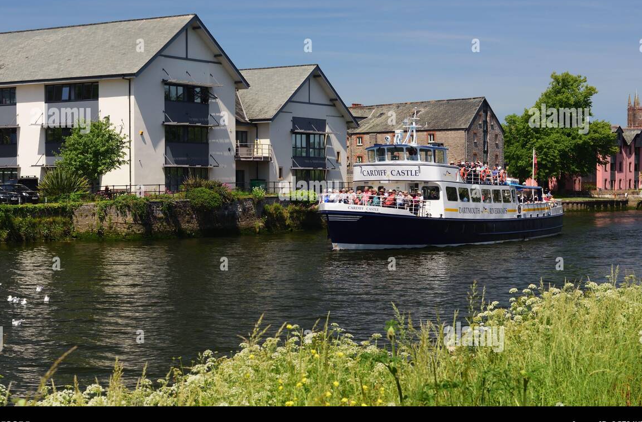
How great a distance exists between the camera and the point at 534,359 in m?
11.1

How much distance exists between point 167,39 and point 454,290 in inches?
1296

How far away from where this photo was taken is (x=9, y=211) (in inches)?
1625

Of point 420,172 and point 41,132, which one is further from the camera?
point 41,132

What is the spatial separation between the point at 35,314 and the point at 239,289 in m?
7.20

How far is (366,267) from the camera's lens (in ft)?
109

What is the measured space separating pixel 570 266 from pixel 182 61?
103ft

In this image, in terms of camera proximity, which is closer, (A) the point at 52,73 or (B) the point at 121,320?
(B) the point at 121,320

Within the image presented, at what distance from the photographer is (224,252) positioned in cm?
3894

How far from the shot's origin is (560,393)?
9.70 m

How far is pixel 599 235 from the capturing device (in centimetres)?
5141

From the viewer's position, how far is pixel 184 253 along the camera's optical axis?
3810 centimetres

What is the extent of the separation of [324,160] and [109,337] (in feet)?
159

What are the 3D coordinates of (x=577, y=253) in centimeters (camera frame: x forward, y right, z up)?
(3963, 1300, -217)

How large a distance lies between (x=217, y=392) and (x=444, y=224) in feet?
109

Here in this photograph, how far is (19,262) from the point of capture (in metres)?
33.1

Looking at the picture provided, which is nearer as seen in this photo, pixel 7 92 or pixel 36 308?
pixel 36 308

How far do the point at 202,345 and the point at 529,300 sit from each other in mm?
7310

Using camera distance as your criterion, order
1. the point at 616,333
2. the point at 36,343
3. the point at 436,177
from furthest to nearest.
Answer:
the point at 436,177 → the point at 36,343 → the point at 616,333

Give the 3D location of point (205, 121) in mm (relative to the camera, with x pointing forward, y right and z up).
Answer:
(55683, -8281, 6436)

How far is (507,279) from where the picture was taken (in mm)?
29030

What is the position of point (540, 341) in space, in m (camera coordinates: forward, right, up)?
(11.87, 3.34, -1.99)
